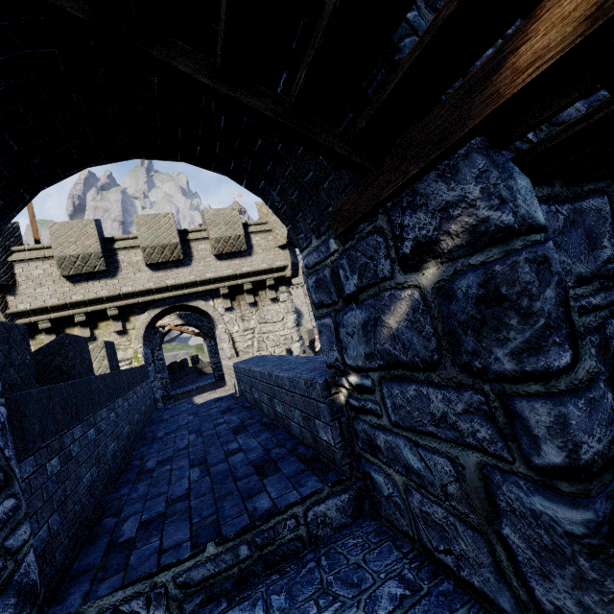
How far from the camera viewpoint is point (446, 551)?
224 centimetres

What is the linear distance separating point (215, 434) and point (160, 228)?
8436 millimetres

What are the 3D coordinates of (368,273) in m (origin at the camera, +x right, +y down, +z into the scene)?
(0.48, -0.26, 2.38)

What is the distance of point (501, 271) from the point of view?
1464mm

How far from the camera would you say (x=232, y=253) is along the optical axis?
12.8 meters

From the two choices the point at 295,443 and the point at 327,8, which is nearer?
the point at 327,8

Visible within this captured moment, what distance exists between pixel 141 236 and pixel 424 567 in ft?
39.5

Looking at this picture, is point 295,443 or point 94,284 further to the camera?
point 94,284

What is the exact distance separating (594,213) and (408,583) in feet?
9.86

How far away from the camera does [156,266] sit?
11.7m

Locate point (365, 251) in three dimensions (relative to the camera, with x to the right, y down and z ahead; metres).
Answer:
(0.45, -0.42, 2.36)

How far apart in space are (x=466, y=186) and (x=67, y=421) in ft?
15.0

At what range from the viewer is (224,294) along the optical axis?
1259cm

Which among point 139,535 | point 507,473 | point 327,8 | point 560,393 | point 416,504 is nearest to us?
point 327,8

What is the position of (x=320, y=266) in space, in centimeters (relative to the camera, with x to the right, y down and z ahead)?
(14, -41, 309)

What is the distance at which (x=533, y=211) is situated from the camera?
1.51 meters

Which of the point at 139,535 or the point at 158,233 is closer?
the point at 139,535

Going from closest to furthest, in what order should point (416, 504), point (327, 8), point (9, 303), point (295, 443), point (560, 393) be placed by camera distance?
point (327, 8) → point (560, 393) → point (416, 504) → point (295, 443) → point (9, 303)

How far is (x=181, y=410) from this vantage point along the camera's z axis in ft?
32.1

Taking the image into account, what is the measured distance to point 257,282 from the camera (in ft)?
44.1

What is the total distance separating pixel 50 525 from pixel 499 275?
4.05 meters

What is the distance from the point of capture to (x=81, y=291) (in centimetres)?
1067

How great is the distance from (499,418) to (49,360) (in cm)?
739
